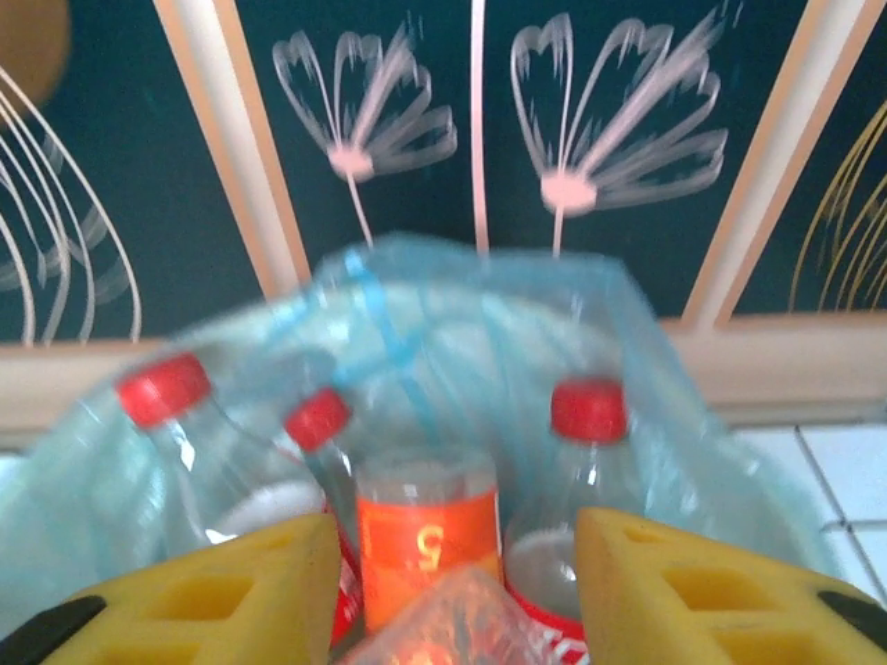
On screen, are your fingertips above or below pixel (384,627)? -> above
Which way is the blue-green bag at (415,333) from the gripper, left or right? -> left
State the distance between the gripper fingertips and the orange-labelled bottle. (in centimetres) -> 10.8
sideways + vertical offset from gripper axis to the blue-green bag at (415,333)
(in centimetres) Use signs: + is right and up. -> -1.5, -3.6
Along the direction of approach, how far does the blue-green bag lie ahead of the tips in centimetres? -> 15.4
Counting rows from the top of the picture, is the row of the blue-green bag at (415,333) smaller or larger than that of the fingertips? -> smaller
